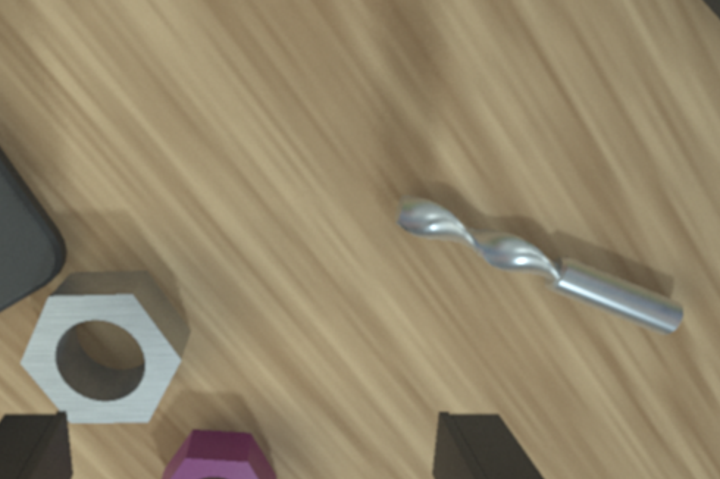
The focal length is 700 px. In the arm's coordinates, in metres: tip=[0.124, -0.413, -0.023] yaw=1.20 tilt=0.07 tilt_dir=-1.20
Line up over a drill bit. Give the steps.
Drill bit: at (534, 262)
Where the gripper would land: (263, 338)
Offset right in the picture ≈ 0.073 m
Offset up in the picture ≈ 0.027 m
Picture right, in the arm's axes = (cos(yaw), sin(yaw)) = (cos(1.20), sin(1.20)) = (0.362, 0.932)
Picture up, in the arm's axes = (-sin(yaw), cos(yaw)) = (-0.932, 0.362)
Move = offset right × picture right + offset up × picture up = 0.073 × (0.362, 0.932) + 0.027 × (-0.932, 0.362) = (0.001, 0.078) m
New position = tip + move = (0.124, -0.413) + (0.001, 0.078) = (0.125, -0.335) m
Distance to move = √(0.001² + 0.078²) = 0.078 m
Lined up before moving (within 0.02 m)? 0.078 ≥ 0.02, so no
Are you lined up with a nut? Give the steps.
Nut: at (90, 378)
Where the gripper would land: (263, 338)
Offset right in the picture ≈ -0.050 m
Offset up in the picture ≈ -0.010 m
Picture right, in the arm's axes = (cos(yaw), sin(yaw)) = (cos(1.20), sin(1.20)) = (0.362, 0.932)
Picture up, in the arm's axes = (-sin(yaw), cos(yaw)) = (-0.932, 0.362)
Move = offset right × picture right + offset up × picture up = -0.050 × (0.362, 0.932) + (-0.010) × (-0.932, 0.362) = (-0.009, -0.050) m
New position = tip + move = (0.124, -0.413) + (-0.009, -0.050) = (0.115, -0.463) m
Distance to move = √((-0.009)² + (-0.050)²) = 0.051 m
Lined up (within 0.02 m)? 0.051 ≥ 0.02, so no
